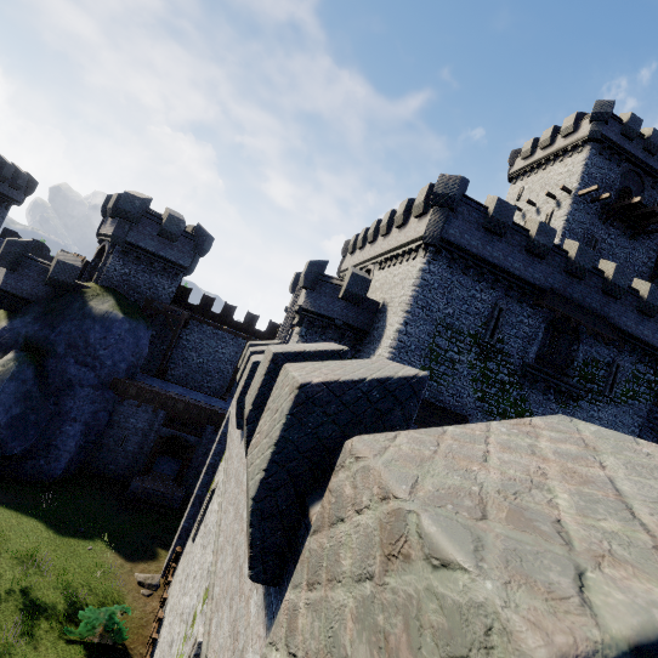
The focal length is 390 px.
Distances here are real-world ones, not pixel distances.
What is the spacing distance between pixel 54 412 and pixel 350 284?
60.7 feet

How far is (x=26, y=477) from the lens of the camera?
21920 mm

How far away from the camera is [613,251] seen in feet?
99.7

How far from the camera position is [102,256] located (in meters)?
30.7

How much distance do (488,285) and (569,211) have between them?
47.1ft

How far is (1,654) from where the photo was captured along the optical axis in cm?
1315

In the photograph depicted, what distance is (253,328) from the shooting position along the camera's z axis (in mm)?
34551

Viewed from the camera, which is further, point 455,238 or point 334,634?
point 455,238

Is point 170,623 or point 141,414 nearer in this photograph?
point 170,623

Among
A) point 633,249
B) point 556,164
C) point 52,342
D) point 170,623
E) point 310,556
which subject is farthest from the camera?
point 556,164

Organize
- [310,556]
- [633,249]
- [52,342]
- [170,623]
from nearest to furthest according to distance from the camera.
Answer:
[310,556] → [170,623] → [52,342] → [633,249]

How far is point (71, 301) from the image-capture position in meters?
25.6

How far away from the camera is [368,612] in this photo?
1252 mm

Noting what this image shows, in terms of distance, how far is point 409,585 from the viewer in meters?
1.11

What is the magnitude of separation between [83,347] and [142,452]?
7.43 metres

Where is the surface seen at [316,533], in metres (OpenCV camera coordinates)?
(-0.05, 0.96, 1.88)

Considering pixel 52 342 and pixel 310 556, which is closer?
pixel 310 556

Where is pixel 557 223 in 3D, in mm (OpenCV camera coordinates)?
(18479, -8497, 29989)

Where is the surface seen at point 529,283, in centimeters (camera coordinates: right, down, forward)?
(1170, -268, 2186)

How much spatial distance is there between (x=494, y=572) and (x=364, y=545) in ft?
1.92

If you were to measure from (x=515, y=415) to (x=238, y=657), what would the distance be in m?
22.0

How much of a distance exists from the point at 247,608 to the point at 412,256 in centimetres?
2077

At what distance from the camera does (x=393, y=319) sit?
71.4 ft
